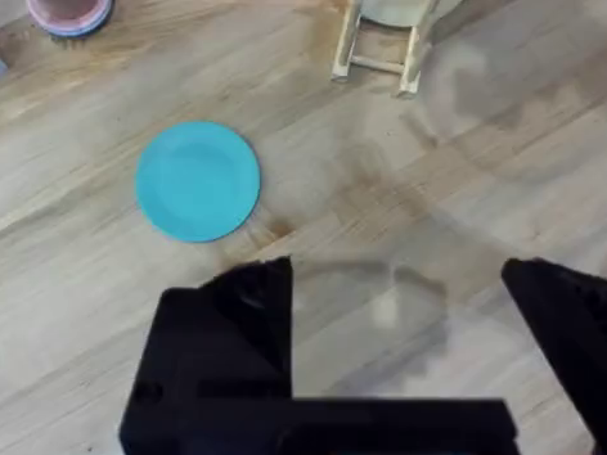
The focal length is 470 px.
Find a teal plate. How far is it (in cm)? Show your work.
Location: (197, 174)
Edge pixels: (135, 181), (260, 181)
Size in the image = 260 - 135 = 125 px
Actual size ≈ 11.5 cm
Depth = focal length * actual size / size in the image = 470 * 11.5 / 125 = 43.2 cm
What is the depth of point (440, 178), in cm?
45.0
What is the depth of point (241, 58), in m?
0.462
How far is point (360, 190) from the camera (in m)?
0.445
